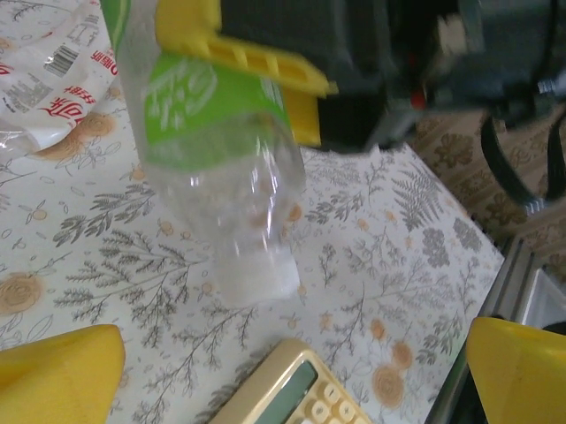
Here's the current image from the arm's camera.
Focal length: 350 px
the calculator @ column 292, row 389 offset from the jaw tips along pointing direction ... 4.7 inches
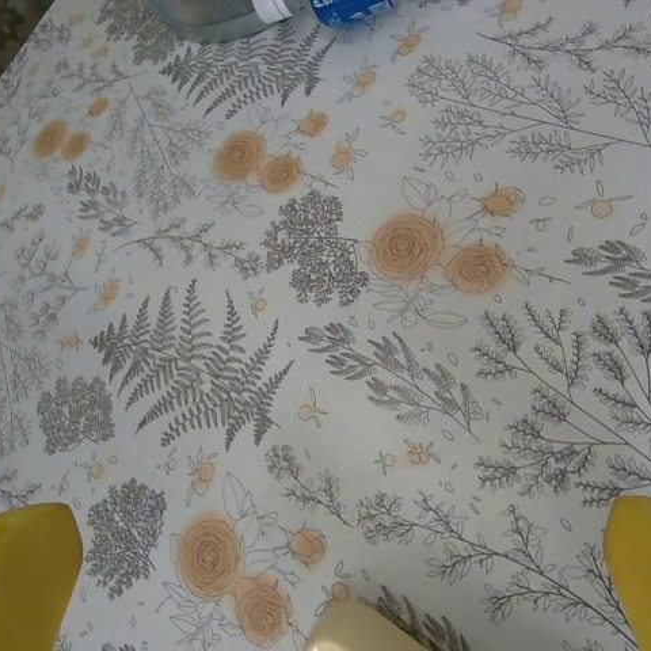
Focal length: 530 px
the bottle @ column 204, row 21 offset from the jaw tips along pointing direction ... 15.1 inches
